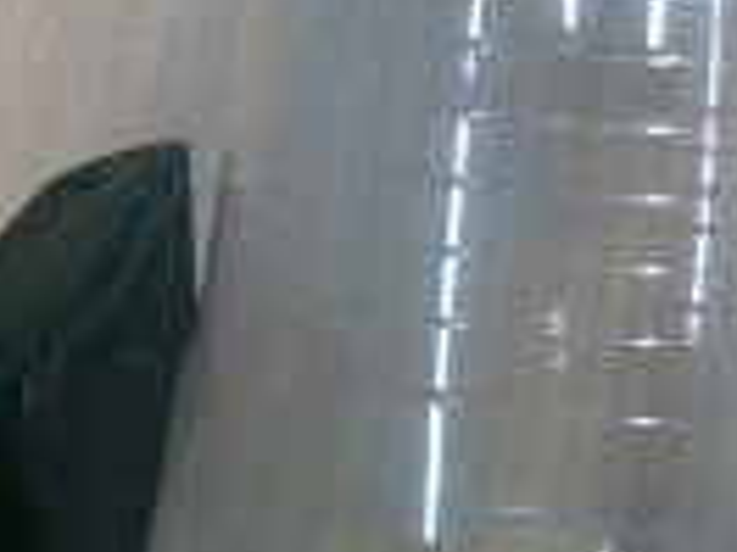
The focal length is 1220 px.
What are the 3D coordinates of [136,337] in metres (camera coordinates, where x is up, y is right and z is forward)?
(-0.004, -0.016, 0.088)

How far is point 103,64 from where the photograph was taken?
206 millimetres

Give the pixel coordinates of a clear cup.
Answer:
(633,220)

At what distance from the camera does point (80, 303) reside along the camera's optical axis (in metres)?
0.081

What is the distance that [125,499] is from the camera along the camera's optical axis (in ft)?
0.288

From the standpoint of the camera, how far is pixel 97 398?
0.265 feet

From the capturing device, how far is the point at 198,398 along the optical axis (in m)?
0.096

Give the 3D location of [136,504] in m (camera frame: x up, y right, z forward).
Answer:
(-0.016, -0.016, 0.090)

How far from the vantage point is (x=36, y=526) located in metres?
0.074

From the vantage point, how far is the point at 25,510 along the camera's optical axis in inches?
2.89

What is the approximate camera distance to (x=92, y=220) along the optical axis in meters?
0.090
